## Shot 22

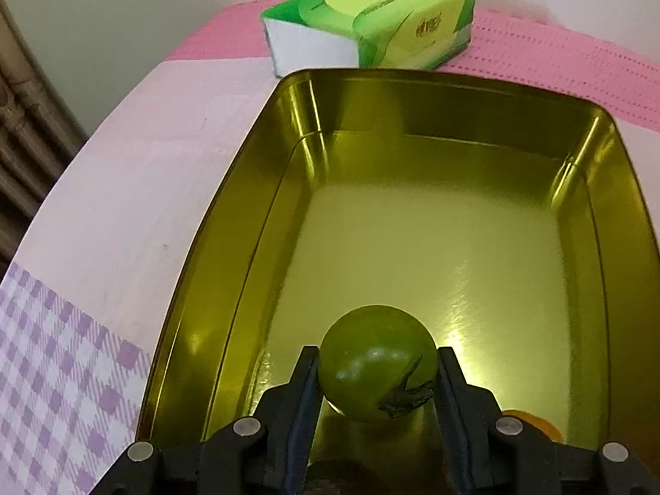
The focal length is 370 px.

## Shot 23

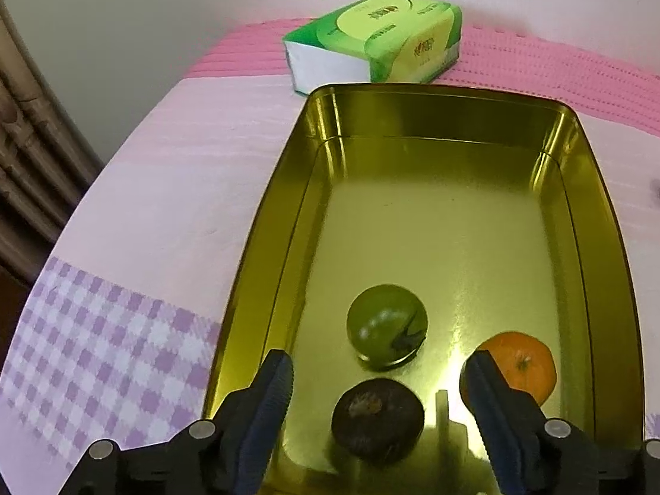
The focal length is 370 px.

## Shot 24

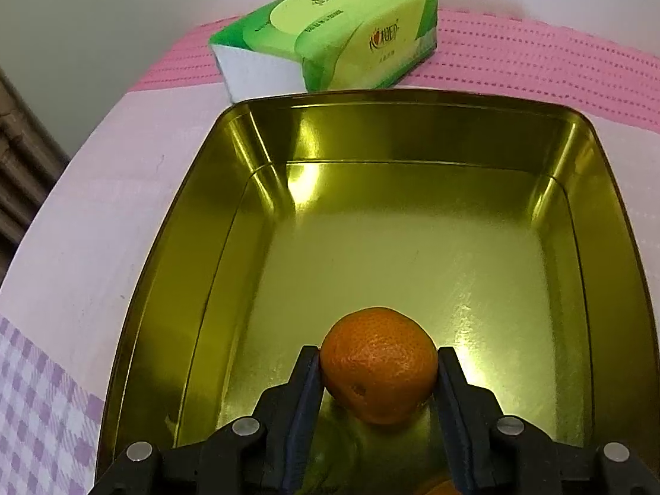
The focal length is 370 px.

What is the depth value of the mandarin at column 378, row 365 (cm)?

10.1 centimeters

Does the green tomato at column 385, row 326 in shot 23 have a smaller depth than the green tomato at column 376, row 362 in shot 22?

No

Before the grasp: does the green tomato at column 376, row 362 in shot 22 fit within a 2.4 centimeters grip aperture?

No

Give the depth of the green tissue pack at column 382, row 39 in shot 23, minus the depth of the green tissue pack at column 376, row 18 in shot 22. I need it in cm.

5.1 centimeters

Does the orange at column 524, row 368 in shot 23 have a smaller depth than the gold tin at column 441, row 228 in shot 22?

Yes

